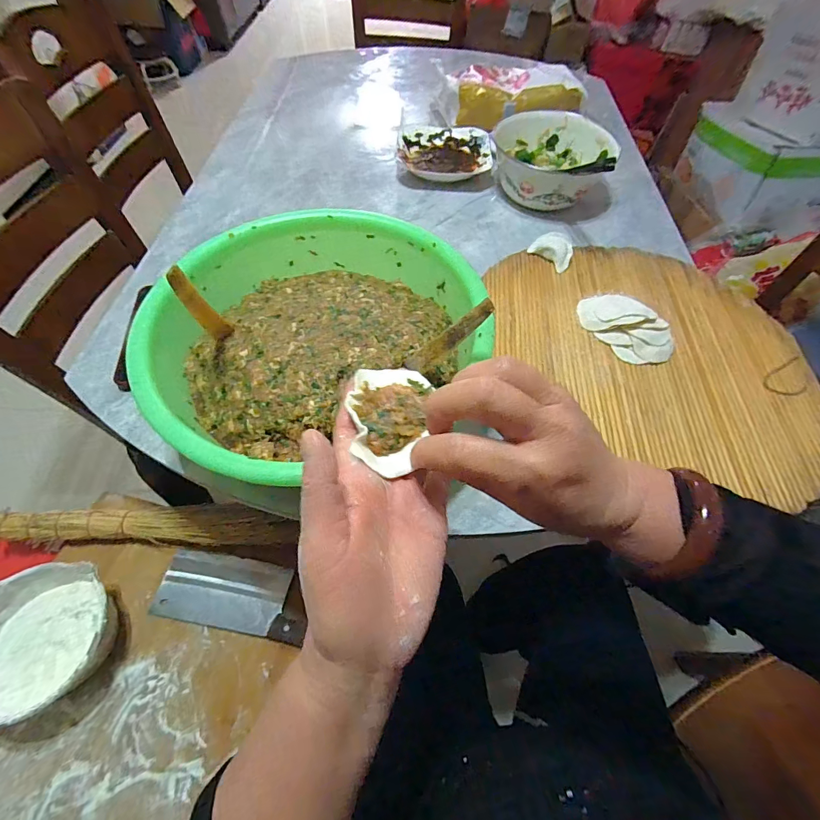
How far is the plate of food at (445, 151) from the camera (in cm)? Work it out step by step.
Opposite edges: (397, 153), (492, 156)
Physical span ≈ 17.8 cm
Span in pixels = sqrt((492 - 397)^2 + (156 - 153)^2) = 95 px
Focal length ≈ 390 px
Distance = focal length * physical span / span in pixels = 390 * 17.8 / 95 = 73.1 cm
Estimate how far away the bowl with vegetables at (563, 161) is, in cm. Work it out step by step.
Opposite edges: (494, 152), (620, 152)
Physical span ≈ 21.3 cm
Span in pixels = 620 - 494 = 126 px
Distance = focal length * physical span / span in pixels = 390 * 21.3 / 126 = 65.9 cm
